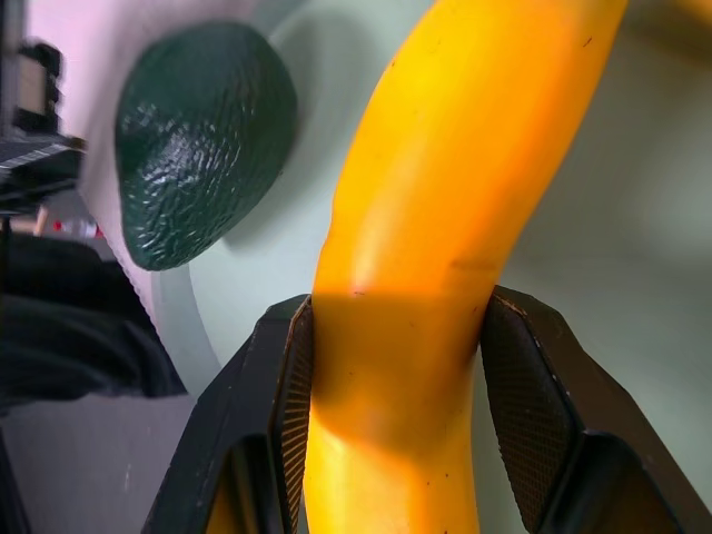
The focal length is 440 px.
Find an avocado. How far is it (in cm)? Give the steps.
Position in the image: (206, 128)
Edges: (115, 146), (290, 146)
Span in the image = 290 - 115 = 175 px
Physical span: about 5.6 cm
Depth = focal length * physical span / span in the image = 440 * 5.6 / 175 = 14.1 cm
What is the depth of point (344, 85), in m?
0.148
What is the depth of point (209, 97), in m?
0.131
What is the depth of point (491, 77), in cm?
7.3
